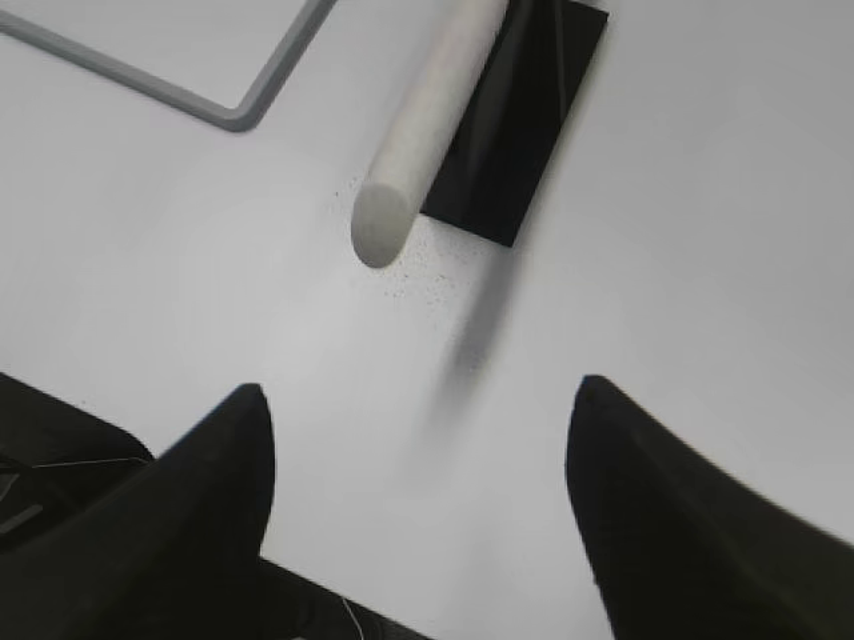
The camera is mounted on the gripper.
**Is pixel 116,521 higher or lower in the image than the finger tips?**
Lower

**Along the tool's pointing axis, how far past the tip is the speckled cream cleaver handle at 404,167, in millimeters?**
92

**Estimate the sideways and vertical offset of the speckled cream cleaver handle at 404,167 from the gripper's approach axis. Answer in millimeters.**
left by 4 / up by 28

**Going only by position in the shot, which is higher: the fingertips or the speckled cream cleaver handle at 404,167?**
The speckled cream cleaver handle at 404,167

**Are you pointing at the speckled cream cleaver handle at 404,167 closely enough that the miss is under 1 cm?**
No

